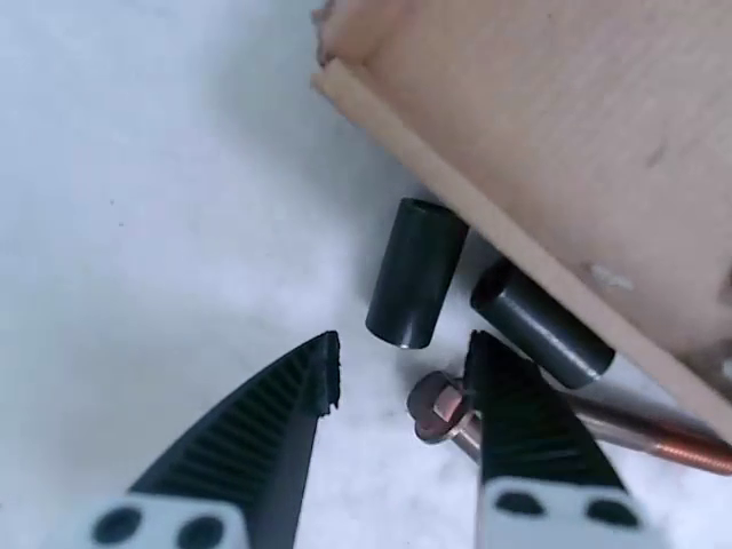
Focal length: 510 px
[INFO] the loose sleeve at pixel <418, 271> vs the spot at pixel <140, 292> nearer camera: The loose sleeve at pixel <418, 271>
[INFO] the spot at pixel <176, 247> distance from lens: 0.16 m
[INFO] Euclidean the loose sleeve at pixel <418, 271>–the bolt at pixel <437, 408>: 0.04 m
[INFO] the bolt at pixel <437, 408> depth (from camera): 0.15 m
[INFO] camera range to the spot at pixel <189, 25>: 0.14 m
